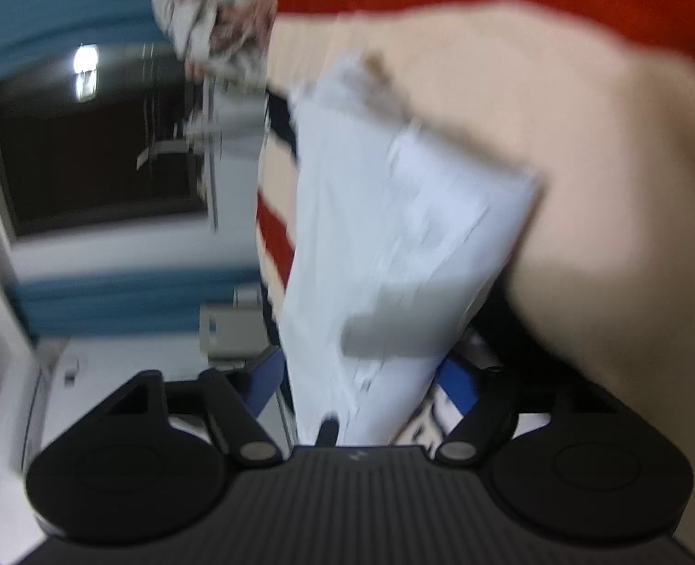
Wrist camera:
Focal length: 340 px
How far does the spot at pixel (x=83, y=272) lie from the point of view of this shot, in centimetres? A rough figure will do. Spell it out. One hundred seventy-three centimetres.
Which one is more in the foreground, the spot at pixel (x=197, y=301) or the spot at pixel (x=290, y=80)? The spot at pixel (x=290, y=80).
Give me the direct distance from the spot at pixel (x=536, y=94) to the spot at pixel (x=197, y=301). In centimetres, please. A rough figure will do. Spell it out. Two hundred sixteen centimetres.
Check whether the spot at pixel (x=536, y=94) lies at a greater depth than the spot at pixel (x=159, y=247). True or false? False.
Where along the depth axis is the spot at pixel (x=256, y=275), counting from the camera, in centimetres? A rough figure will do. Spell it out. Two hundred five centimetres.
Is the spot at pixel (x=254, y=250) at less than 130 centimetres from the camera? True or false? False.
